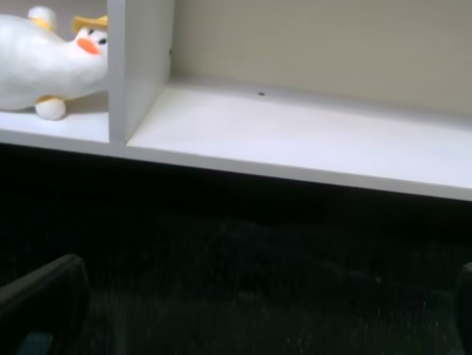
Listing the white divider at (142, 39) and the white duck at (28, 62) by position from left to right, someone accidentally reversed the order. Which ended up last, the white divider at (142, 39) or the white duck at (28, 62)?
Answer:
the white duck
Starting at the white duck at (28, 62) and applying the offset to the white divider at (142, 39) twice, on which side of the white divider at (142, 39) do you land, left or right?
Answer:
right
